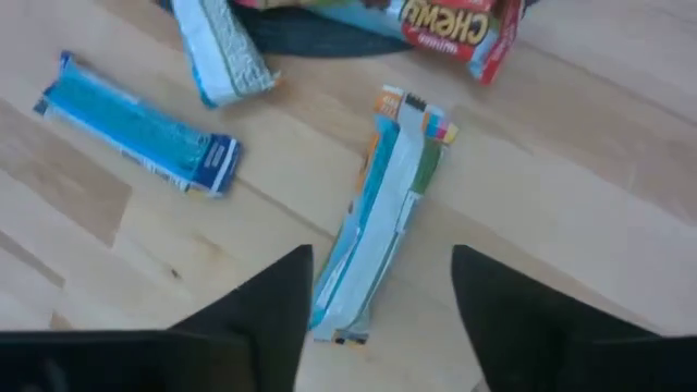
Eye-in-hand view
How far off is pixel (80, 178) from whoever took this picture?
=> 22.9 centimetres
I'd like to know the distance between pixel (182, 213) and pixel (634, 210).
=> 23.0 centimetres
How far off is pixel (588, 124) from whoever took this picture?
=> 14.9 centimetres
